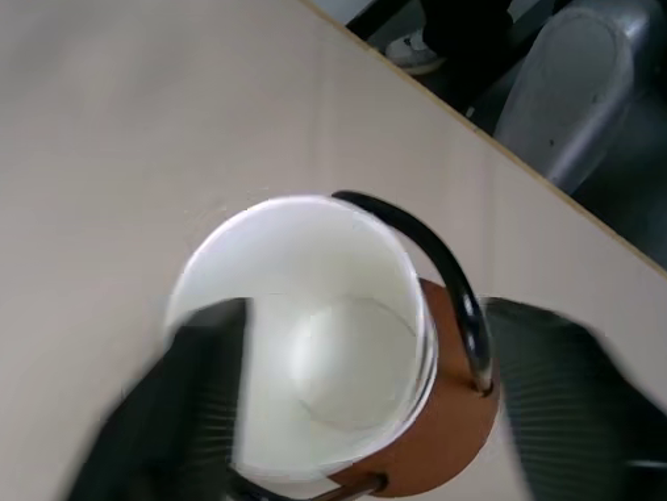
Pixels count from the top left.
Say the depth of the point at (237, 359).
About 0.091 m
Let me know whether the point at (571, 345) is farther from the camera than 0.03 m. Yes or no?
Yes
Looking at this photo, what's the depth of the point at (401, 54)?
About 1.045 m
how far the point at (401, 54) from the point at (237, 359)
About 1.047 m
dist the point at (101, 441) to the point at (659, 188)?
About 1.045 m
